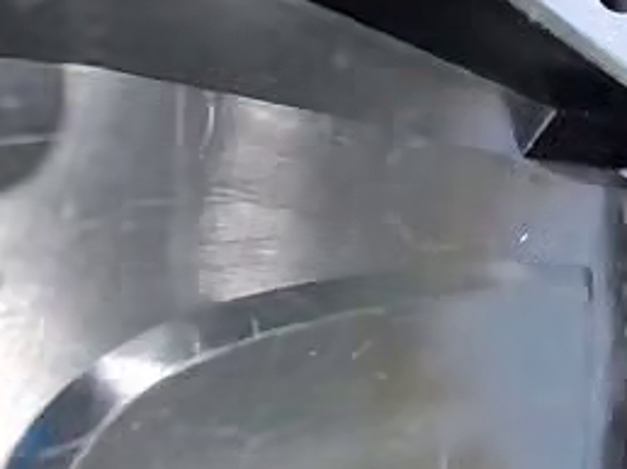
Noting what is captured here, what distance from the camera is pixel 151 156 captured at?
0.360 ft

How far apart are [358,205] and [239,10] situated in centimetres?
3.8

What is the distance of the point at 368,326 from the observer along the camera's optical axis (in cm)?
13.5

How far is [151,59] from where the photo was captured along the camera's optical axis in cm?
10.8

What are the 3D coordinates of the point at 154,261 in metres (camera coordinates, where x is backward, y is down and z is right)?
(-0.111, 0.003, -0.021)

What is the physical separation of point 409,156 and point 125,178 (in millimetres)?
52

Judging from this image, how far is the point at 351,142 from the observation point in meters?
0.130

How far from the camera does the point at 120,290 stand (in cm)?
10.9

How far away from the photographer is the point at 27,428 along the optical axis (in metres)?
0.104

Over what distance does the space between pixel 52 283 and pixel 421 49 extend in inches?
2.85

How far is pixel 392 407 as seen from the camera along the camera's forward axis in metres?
0.139

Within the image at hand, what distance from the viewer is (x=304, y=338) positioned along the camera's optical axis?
0.418 ft

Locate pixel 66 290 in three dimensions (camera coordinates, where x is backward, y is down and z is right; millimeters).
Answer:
(-105, 7, -30)

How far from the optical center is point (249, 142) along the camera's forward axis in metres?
0.118

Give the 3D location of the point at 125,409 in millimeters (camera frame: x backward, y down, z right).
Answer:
(-111, 23, -24)

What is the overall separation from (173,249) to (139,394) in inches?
0.78
